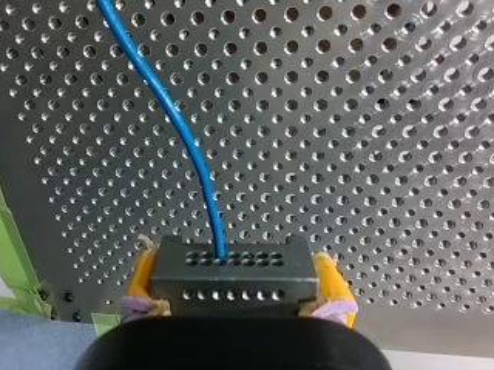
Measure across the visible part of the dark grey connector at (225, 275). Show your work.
Real span ≈ 4.2 cm
Opposite edges: (147, 275), (315, 275)
Span in the image = 315 − 147 = 168 px
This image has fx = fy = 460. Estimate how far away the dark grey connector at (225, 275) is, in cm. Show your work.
Distance = focal length × real span ÷ span in the image = 460 × 4.2 ÷ 168 = 11.5 cm
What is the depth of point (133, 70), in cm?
32.8
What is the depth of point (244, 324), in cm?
8.3
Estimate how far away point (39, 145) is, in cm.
38.1
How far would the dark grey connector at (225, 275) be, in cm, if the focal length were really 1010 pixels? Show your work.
Distance = focal length × real span ÷ span in the image = 1010 × 4.2 ÷ 168 = 25.2 cm
